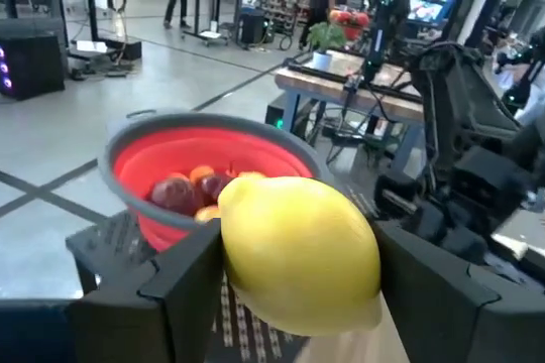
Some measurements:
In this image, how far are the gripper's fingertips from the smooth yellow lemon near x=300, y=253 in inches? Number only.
1.1

